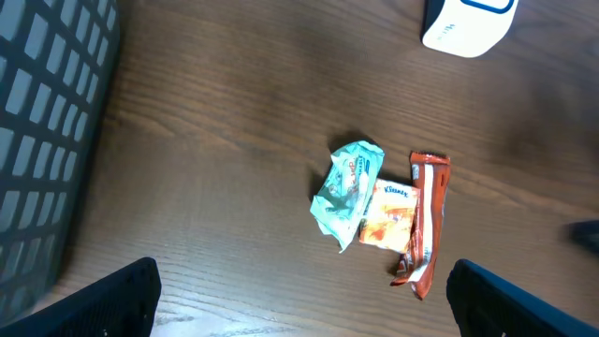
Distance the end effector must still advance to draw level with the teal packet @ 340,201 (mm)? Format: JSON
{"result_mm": 198}
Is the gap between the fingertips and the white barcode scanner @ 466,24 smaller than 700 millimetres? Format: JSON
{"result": true}
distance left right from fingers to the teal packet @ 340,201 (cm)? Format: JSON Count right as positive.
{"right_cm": 4.0}
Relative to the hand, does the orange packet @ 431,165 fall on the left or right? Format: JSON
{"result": "right"}
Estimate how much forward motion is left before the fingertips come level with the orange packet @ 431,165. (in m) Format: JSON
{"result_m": 0.257}
